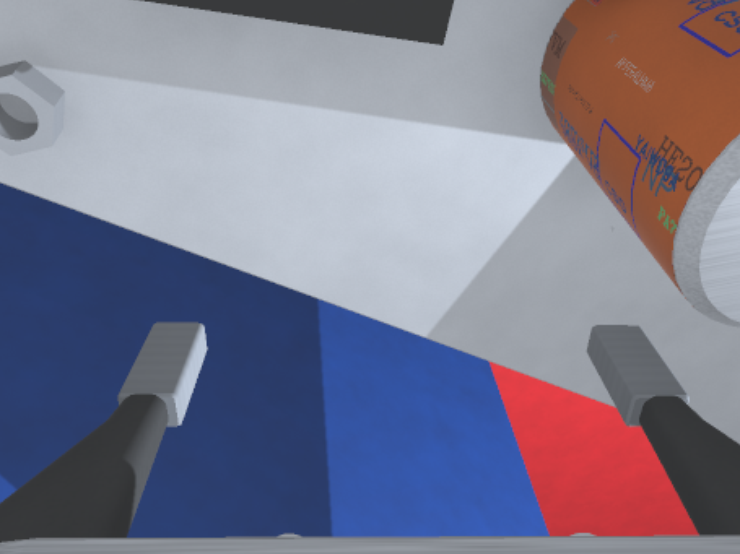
1. Looking at this photo, would you say the nut at pixel (4,124) is nearer to the camera than the can at pixel (685,124)? Answer yes or no.
no
2. Looking at this photo, what's the depth of point (287,376)?
73.1 centimeters
3. i need the depth for point (526,119)
24.3 centimeters
4. Point (708,186) and point (207,127): which is further from the camera?
point (207,127)
5. how far between the can at pixel (685,124) and the nut at pixel (4,124)
21.1 centimeters
6. What is the distance between the camera and point (586,341)?
32.4 centimeters
